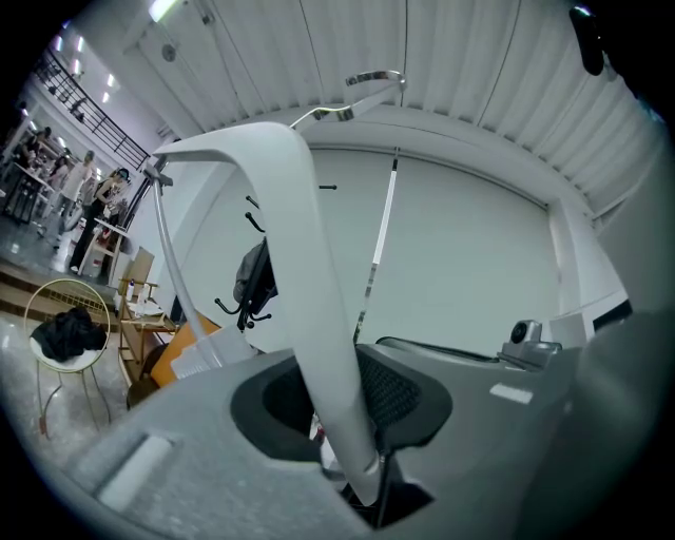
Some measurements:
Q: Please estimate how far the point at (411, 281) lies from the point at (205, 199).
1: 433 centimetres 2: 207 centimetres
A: 2: 207 centimetres
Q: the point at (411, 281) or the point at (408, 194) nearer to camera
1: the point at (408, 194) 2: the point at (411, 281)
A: 2: the point at (411, 281)
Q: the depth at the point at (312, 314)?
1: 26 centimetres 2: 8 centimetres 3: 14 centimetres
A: 2: 8 centimetres
